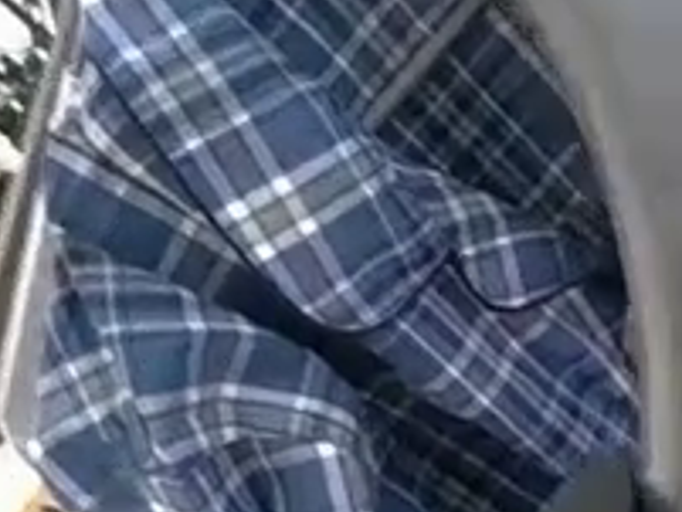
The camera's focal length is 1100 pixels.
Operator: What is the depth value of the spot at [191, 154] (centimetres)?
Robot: 39 cm
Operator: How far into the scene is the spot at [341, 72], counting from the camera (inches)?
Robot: 17 in
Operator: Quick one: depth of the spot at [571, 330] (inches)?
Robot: 17 in
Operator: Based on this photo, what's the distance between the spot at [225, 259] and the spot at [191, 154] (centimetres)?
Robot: 4 cm
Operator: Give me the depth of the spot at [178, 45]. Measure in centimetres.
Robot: 38 cm
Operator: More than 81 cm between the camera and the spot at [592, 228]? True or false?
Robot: false
